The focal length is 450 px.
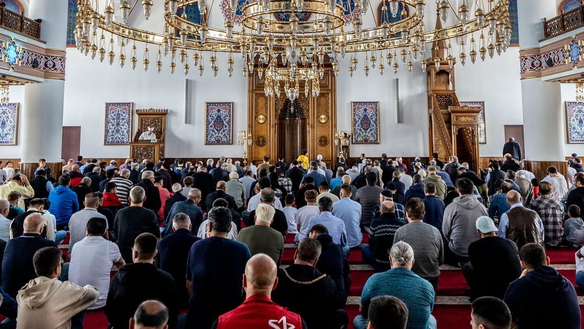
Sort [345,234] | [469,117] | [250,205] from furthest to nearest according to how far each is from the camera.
[469,117] > [250,205] > [345,234]

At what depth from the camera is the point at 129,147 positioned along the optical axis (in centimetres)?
1349

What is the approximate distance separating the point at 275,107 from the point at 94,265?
10847mm

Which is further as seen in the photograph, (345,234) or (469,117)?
(469,117)

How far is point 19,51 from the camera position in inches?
332

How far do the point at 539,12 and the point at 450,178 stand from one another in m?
4.30

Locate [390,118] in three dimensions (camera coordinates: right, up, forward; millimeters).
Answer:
(2952, 1370, 13746)

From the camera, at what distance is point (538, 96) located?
950 cm

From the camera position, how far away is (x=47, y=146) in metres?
9.25

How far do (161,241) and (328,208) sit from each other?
5.18ft

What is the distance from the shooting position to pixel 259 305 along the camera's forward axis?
1.73m

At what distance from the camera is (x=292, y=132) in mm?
14399

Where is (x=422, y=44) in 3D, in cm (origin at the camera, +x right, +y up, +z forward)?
(217, 200, 770)

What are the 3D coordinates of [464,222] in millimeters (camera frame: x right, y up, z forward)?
(1594, -544, 4255)

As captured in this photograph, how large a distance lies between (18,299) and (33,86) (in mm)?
8443

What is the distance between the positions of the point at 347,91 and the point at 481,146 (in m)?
4.25

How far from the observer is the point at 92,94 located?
44.7 ft

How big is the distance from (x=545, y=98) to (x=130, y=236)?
884 cm

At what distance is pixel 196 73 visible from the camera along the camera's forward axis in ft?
45.5

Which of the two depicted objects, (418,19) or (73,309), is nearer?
(73,309)

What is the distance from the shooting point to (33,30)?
8.87m

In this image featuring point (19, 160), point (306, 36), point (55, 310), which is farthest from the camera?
point (19, 160)

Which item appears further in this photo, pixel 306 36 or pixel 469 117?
pixel 469 117
